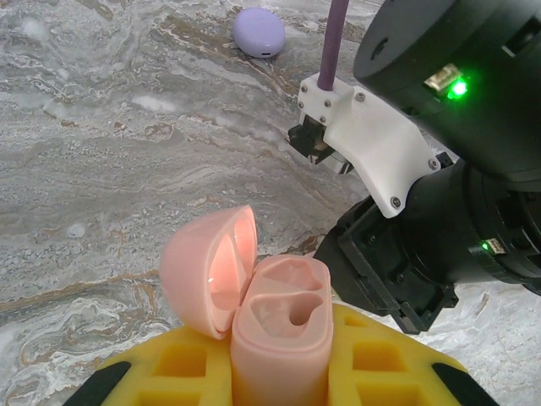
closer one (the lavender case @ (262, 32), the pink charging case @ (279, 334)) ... The pink charging case.
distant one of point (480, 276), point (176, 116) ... Point (176, 116).
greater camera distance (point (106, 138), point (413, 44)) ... Point (106, 138).
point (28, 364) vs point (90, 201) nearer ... Point (28, 364).
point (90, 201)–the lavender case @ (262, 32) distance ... 20.4 cm.
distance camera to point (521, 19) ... 6.9 cm.
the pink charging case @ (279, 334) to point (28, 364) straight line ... 20.1 cm.
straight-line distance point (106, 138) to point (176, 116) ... 5.6 cm.
